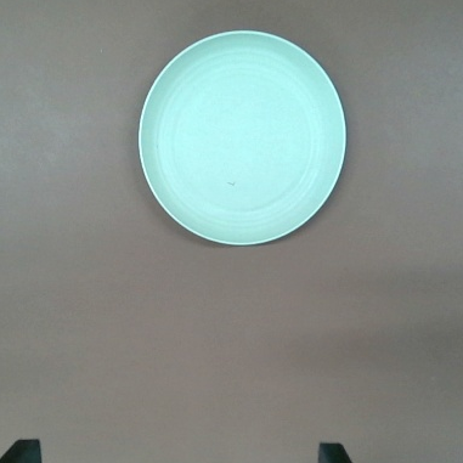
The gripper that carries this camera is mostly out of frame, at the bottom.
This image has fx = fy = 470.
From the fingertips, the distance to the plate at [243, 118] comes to forty-four centimetres.
